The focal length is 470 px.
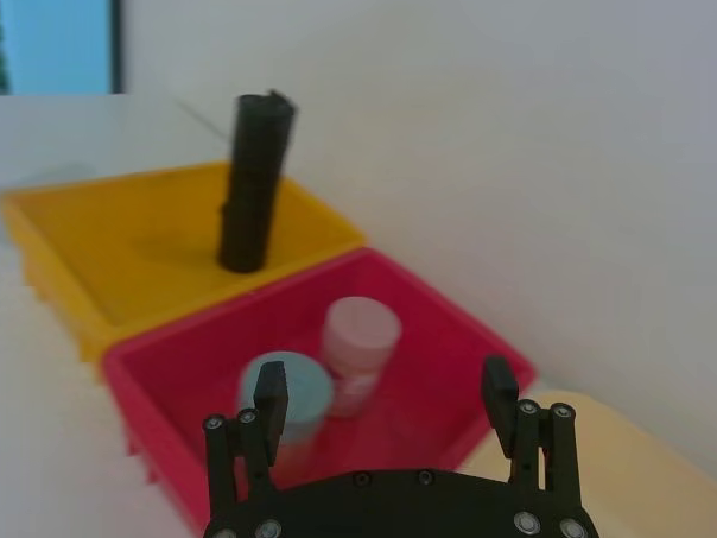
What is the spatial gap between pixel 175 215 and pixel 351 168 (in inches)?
8.02

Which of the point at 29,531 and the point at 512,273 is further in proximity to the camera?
the point at 512,273

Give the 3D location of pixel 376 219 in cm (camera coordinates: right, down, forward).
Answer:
(2.1, -5.8, 54.5)

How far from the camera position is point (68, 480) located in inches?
10.64

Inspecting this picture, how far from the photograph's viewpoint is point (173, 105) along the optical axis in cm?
73.4

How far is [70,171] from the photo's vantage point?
0.52 meters

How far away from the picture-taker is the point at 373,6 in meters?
0.47

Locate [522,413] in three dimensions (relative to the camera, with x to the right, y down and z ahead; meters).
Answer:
(0.051, 0.045, 0.145)

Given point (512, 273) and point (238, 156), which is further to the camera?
point (512, 273)

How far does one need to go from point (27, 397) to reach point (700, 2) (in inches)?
20.26

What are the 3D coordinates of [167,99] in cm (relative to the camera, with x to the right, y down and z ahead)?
(-30.4, -27.1, 74.5)

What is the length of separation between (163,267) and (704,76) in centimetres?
45.2

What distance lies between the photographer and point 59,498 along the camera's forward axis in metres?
0.26

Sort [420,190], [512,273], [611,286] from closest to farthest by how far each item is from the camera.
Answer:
[611,286], [512,273], [420,190]

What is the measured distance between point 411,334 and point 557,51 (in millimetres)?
261

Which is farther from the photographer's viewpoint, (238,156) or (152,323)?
(238,156)

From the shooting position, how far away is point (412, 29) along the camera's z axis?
0.45m

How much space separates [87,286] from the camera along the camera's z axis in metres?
0.39

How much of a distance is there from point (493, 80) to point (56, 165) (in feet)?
1.54

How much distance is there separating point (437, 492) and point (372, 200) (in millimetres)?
453

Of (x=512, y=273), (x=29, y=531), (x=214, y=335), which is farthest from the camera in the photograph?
(x=512, y=273)

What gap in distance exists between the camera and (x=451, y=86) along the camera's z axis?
43.8cm

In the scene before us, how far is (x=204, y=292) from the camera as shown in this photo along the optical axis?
41.8 cm
